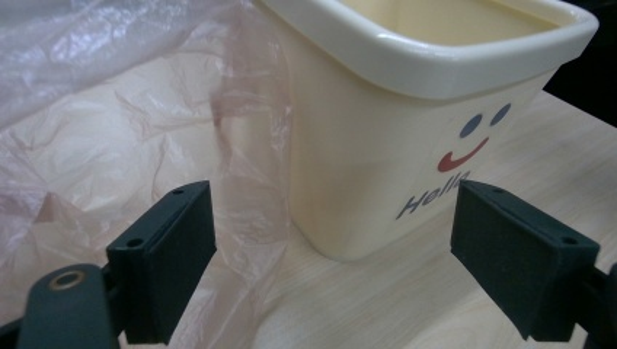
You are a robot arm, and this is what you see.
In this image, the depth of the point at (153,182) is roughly 0.234 meters.
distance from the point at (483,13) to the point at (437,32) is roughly 0.036 meters
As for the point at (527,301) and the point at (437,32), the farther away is the point at (437,32).
